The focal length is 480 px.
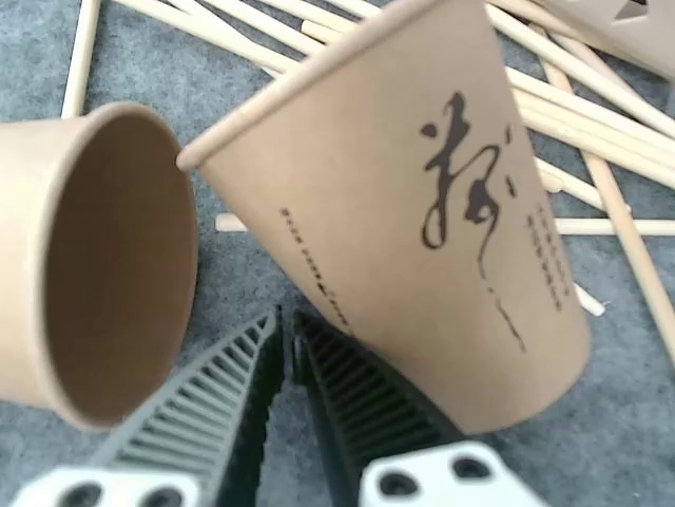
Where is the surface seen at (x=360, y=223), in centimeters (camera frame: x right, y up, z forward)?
(0.5, 0.6, 9.5)

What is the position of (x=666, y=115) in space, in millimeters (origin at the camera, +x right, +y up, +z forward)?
(123, 52, 178)

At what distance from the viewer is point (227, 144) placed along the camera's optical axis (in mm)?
91

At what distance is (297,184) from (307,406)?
81 millimetres

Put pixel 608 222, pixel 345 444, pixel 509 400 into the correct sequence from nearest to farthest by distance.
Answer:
pixel 345 444, pixel 509 400, pixel 608 222

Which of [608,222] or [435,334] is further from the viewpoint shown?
[608,222]

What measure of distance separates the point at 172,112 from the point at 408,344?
0.392 feet

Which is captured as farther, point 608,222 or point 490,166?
point 608,222

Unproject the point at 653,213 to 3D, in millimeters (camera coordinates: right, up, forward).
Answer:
(110, 14, 166)

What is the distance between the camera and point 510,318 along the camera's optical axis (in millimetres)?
109

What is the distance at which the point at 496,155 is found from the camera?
95 mm

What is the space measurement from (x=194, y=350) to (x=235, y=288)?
0.075 ft

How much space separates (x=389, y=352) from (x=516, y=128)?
0.183ft

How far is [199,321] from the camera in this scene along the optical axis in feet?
0.499

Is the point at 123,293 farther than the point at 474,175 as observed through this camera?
Yes

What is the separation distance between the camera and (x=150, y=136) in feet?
0.413

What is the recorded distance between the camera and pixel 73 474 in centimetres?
7.1

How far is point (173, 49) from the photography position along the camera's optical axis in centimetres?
17.6

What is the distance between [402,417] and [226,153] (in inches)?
2.37

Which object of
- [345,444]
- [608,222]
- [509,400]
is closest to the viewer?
[345,444]

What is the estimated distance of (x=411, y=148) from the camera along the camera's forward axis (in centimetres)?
8.9

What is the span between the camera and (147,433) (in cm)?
8.5

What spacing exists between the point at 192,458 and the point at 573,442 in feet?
0.393
